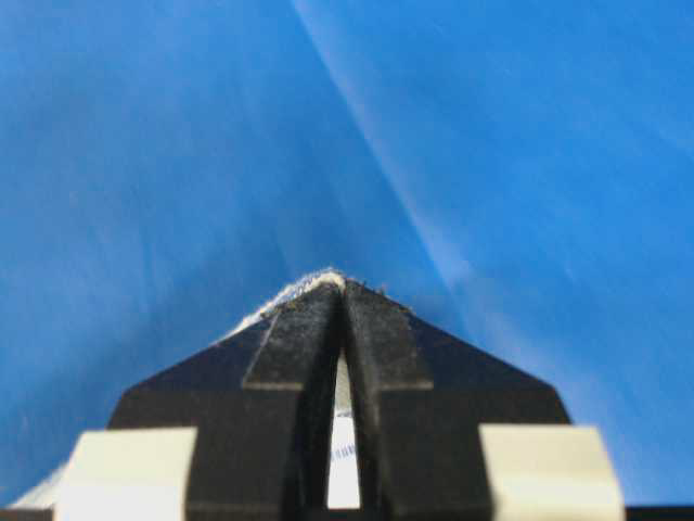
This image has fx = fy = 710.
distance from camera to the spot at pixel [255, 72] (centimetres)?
25.5
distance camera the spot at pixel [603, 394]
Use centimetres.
25.0
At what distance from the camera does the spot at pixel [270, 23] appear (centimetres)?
25.7
